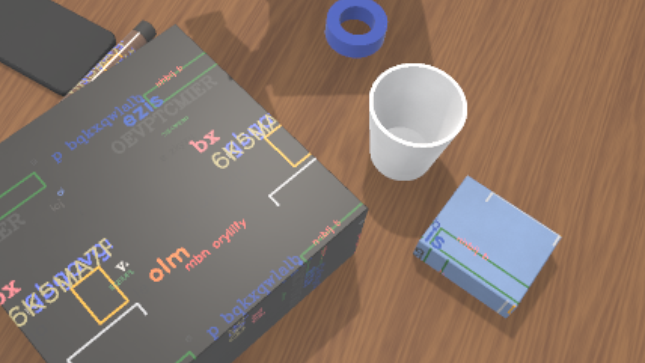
In terms of distance to the camera, between the point at x=258, y=265 and the phone @ x=24, y=30 the larger belongs to the phone @ x=24, y=30.
From the camera's viewpoint, the farther of the point at x=276, y=128 and the point at x=39, y=101 is the point at x=39, y=101.
Along the camera's viewing axis, the point at x=232, y=250 is fifty-four centimetres out.
Between the point at x=184, y=305 and the point at x=395, y=77, the one closer to the camera is the point at x=184, y=305.
Looking through the camera, the point at x=95, y=139 is about fifty-seven centimetres away.
